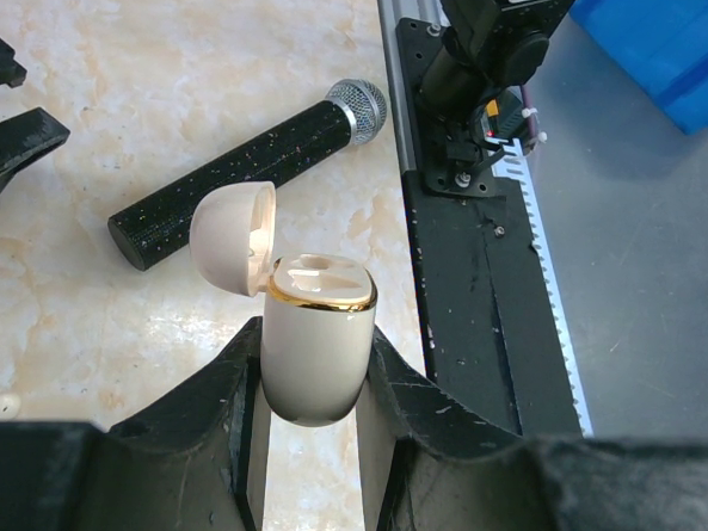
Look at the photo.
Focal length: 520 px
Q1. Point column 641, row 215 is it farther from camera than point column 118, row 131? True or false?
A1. true

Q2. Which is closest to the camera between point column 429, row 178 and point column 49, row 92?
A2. point column 49, row 92

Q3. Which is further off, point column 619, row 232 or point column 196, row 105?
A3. point column 619, row 232

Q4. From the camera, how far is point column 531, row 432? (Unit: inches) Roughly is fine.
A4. 15

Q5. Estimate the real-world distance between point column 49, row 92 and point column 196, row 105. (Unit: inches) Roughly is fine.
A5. 4

